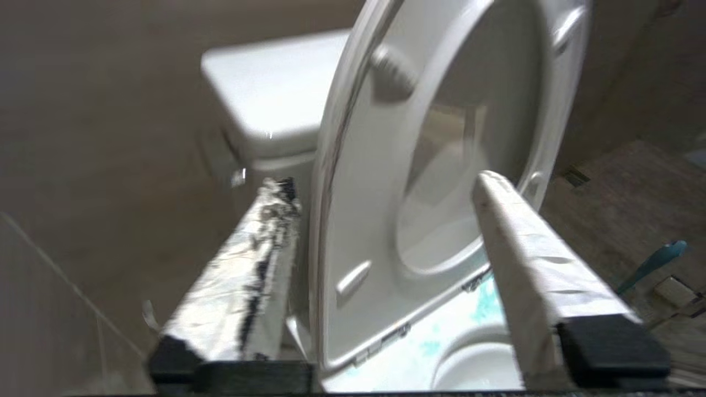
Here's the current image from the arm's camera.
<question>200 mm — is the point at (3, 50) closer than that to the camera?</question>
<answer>no</answer>
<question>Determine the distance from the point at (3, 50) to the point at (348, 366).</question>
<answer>approx 514 mm</answer>
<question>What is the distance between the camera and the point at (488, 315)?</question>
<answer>Close to 498 mm.</answer>
